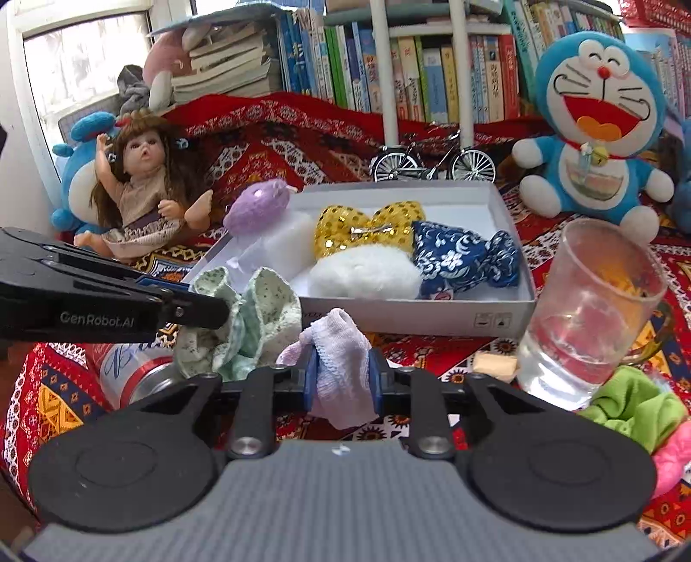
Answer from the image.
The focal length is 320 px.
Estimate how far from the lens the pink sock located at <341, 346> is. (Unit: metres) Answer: 0.132 m
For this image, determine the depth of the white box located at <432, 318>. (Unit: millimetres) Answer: 216 mm
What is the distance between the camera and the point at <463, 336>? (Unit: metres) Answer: 0.222 m
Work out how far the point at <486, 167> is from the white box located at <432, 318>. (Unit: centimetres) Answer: 29.1 cm
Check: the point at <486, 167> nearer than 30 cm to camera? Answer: Nope
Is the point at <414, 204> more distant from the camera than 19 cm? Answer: Yep
